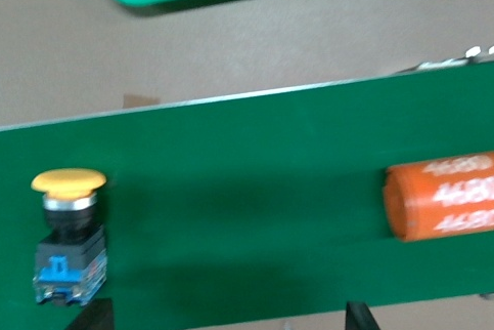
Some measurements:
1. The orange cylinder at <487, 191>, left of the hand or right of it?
Pretty sure it's right.
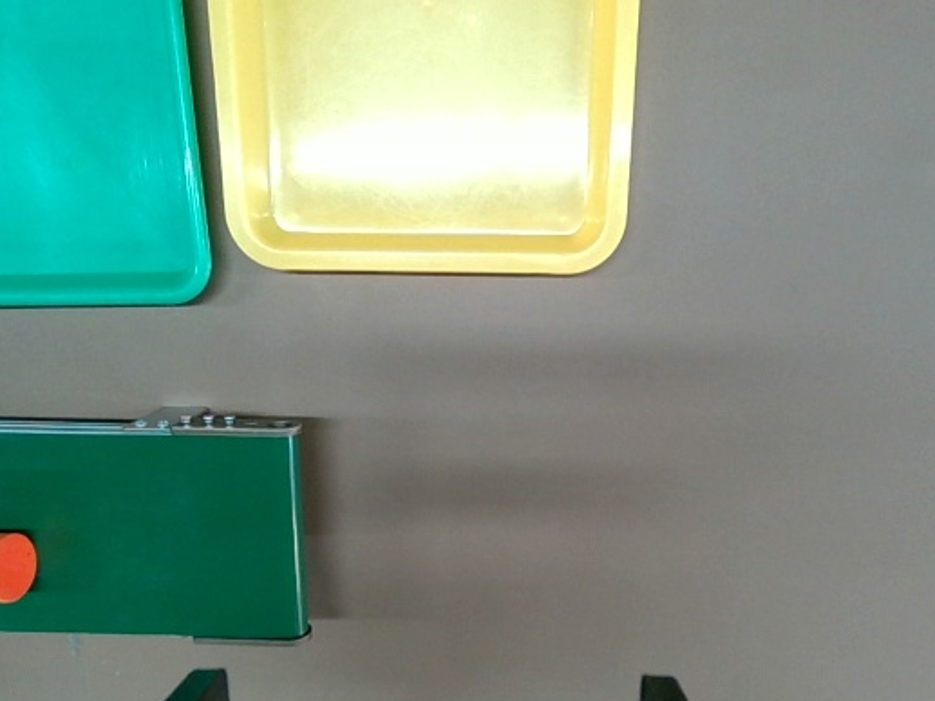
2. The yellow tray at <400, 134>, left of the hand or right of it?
Pretty sure it's left.
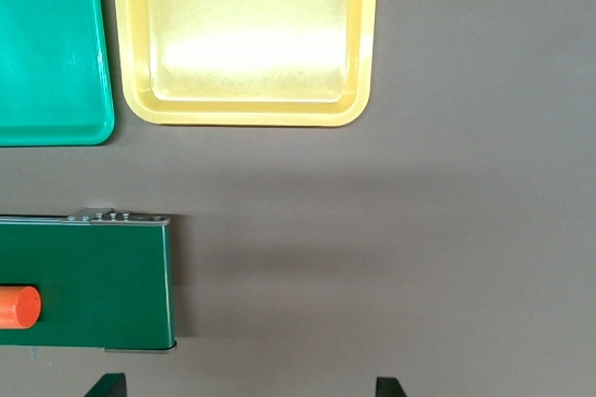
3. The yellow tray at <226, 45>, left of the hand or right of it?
Pretty sure it's left.
